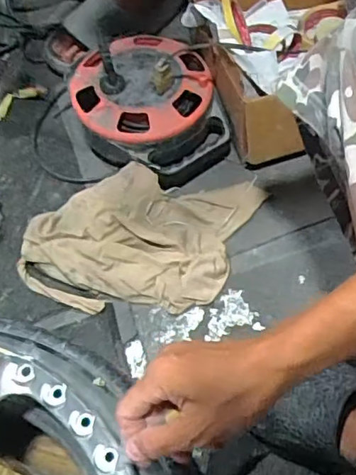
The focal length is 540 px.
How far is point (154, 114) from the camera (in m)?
0.750
